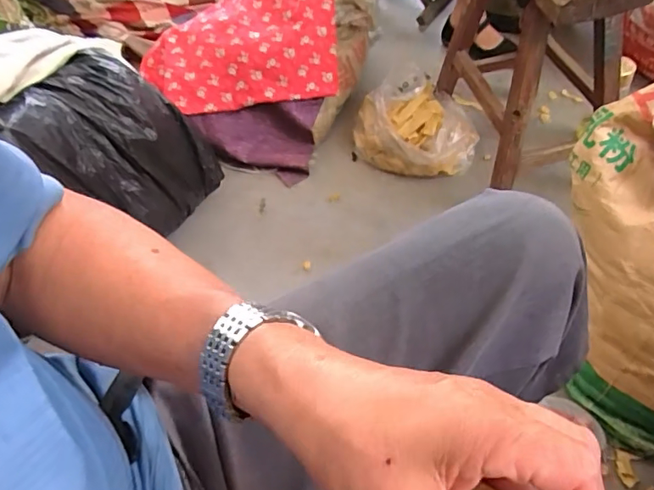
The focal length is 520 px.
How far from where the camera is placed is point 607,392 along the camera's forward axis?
0.707 metres

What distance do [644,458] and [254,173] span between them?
2.941 ft

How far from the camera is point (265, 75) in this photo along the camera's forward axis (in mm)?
1109

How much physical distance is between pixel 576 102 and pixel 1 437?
1.330 m

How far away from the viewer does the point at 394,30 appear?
1568mm

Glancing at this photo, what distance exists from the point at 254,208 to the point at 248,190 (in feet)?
0.181

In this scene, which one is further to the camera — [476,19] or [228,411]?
[476,19]

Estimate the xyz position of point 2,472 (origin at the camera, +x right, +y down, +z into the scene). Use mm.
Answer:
(-127, 89, 212)

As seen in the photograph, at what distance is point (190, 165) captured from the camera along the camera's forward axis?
3.323 ft

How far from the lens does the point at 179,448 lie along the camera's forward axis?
0.355m

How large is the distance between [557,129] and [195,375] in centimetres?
122.2

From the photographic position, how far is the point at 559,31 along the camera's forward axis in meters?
1.081

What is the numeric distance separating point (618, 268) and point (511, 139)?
13.52 inches

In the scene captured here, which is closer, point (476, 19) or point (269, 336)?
point (269, 336)

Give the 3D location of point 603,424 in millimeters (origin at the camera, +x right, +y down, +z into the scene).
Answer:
(399, 259, 727)

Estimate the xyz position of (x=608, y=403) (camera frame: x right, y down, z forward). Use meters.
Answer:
(0.399, 0.224, 0.713)

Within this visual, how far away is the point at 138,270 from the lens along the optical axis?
0.907 ft

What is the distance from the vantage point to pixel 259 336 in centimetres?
23.7

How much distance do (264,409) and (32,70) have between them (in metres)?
0.788

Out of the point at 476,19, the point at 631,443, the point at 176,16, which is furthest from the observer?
the point at 176,16

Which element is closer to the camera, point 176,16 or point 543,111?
point 543,111

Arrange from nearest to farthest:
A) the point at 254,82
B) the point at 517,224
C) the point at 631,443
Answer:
the point at 517,224
the point at 631,443
the point at 254,82

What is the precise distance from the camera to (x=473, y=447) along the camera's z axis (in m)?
0.190
